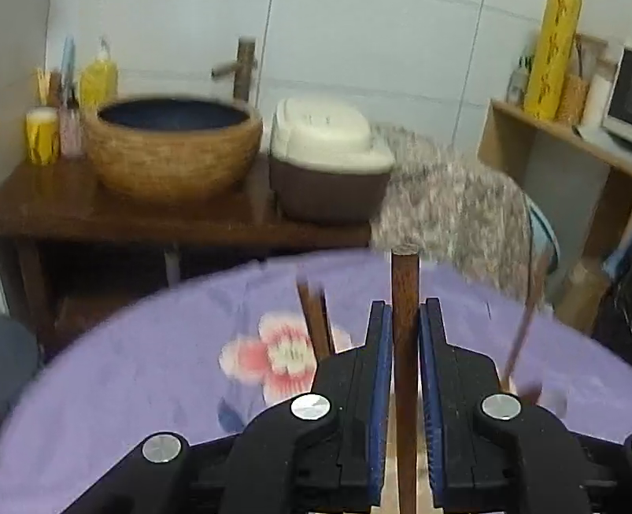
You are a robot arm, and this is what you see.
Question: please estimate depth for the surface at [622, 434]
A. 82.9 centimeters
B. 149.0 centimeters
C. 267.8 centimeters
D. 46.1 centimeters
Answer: D. 46.1 centimeters

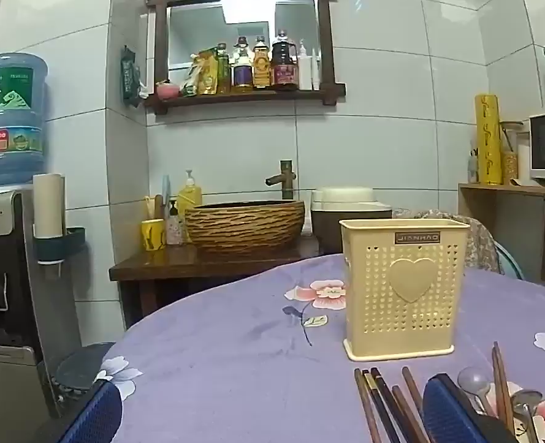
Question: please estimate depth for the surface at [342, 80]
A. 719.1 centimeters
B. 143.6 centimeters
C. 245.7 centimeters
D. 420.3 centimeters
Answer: B. 143.6 centimeters

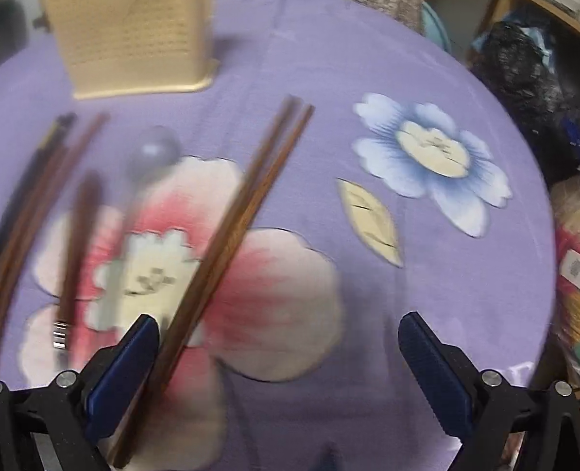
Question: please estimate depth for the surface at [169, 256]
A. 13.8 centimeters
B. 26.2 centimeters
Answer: A. 13.8 centimeters

